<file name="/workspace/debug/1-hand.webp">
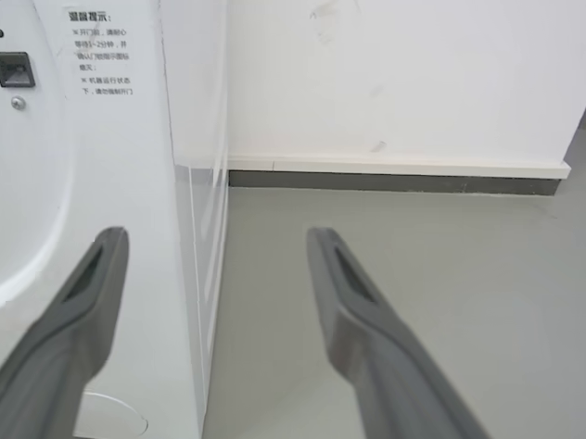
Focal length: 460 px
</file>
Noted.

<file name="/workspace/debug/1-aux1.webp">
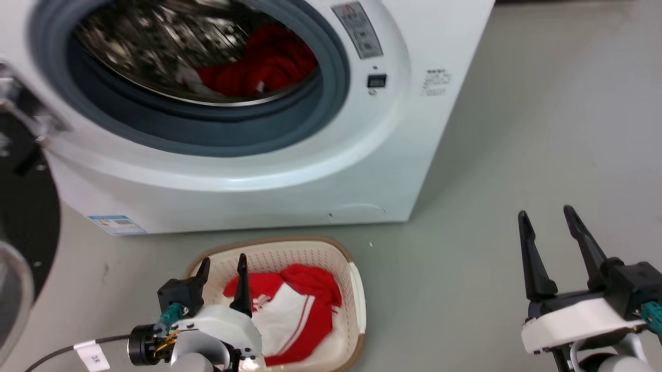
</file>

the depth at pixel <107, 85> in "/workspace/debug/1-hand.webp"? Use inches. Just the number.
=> 9.8
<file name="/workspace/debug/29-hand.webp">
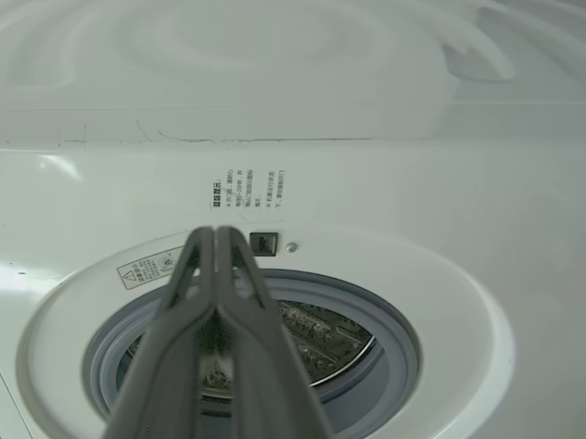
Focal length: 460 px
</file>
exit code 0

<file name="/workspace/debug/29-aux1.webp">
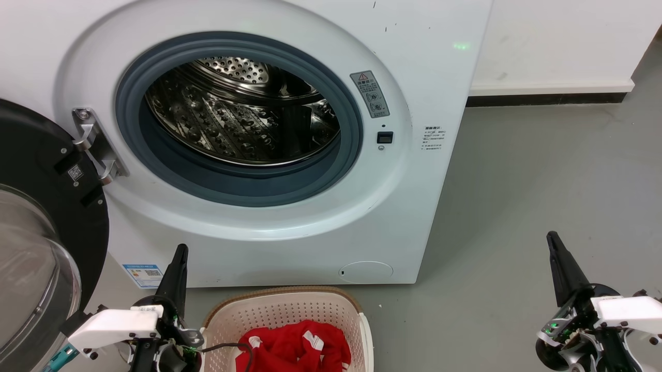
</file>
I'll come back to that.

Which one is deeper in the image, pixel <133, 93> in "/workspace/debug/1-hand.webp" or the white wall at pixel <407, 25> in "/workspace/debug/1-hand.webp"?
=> white wall at pixel <407, 25> in "/workspace/debug/1-hand.webp"
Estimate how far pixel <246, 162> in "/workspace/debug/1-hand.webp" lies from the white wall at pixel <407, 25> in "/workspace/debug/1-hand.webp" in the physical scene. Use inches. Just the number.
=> 15.3
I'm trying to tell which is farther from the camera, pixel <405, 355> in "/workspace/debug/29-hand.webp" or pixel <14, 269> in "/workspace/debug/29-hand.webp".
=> pixel <405, 355> in "/workspace/debug/29-hand.webp"
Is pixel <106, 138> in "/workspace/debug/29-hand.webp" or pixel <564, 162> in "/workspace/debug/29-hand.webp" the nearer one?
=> pixel <106, 138> in "/workspace/debug/29-hand.webp"
